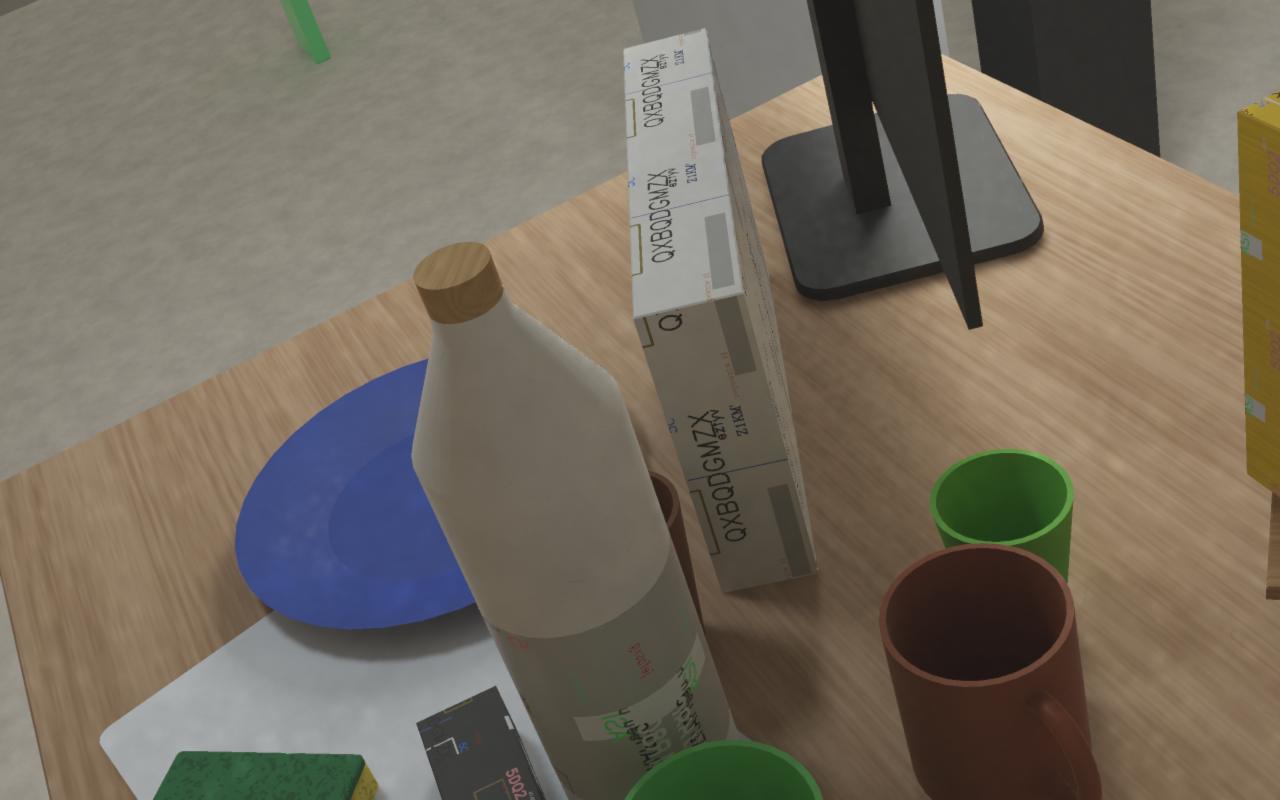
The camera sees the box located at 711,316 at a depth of 73 centimeters.
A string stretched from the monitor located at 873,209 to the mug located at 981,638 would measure 43 centimeters.
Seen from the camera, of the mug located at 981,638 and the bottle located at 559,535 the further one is the mug.
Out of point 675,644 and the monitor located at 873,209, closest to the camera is point 675,644.
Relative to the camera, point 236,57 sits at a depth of 393 centimeters.
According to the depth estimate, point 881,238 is 105 centimeters from the camera.
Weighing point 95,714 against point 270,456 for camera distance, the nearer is point 95,714.
